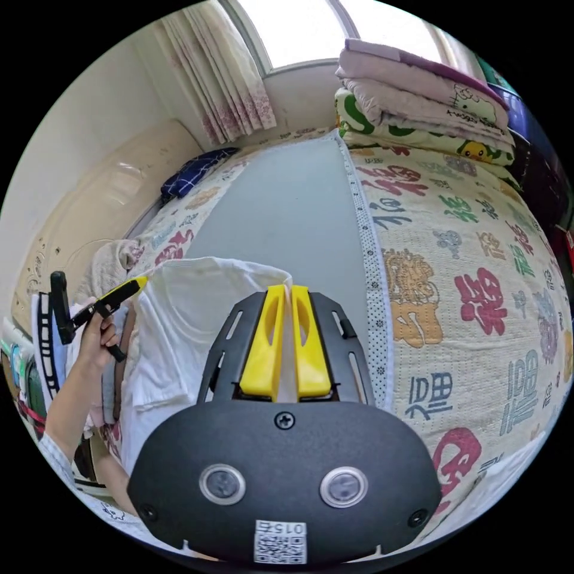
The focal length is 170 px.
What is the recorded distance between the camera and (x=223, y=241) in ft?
0.95

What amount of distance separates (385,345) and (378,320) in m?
0.03

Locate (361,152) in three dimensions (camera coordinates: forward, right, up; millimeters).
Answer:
(338, 200, 392)

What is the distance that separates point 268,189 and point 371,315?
1.136 feet

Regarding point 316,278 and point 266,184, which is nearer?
point 316,278

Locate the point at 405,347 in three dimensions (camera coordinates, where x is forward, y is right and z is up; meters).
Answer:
(0.134, 0.111, -0.050)

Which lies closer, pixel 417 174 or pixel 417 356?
pixel 417 356

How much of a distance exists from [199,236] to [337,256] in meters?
0.31

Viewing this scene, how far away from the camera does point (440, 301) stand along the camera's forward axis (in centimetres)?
13.6

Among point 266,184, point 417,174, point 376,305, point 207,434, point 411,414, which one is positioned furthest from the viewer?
point 266,184

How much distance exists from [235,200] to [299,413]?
0.44 m

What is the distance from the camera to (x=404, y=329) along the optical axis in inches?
5.57

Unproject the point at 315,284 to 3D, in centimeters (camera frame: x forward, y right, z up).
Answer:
(19.7, 3.2, 1.2)

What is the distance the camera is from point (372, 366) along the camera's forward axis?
0.14m

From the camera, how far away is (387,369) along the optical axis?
132mm

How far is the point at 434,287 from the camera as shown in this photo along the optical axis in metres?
0.14

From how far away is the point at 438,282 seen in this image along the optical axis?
0.14m

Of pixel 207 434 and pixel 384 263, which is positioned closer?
pixel 207 434

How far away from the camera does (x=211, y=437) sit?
38 mm

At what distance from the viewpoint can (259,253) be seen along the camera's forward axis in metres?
0.25

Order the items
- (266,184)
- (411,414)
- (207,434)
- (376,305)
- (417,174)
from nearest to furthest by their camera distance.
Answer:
(207,434), (411,414), (376,305), (417,174), (266,184)

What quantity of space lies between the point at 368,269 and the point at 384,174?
25.5cm

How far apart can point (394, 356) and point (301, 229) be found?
0.21 metres
